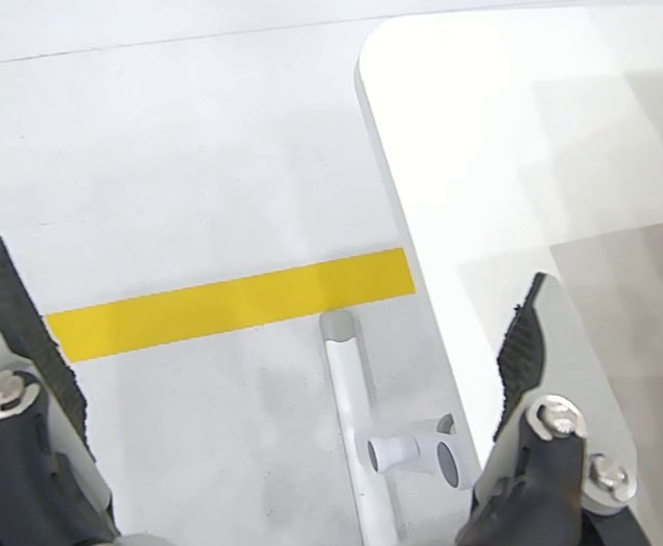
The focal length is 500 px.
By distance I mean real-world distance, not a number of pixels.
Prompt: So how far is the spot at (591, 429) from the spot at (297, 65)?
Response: 1.181 m

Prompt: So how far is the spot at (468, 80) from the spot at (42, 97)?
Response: 1.011 m

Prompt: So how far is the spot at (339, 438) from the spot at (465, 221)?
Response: 0.681 m

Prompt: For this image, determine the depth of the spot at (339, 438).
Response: 0.896 m

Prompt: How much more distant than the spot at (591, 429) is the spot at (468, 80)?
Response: 0.241 m

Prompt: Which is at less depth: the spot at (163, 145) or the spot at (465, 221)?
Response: The spot at (465, 221)

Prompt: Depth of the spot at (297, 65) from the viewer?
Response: 1.150 m

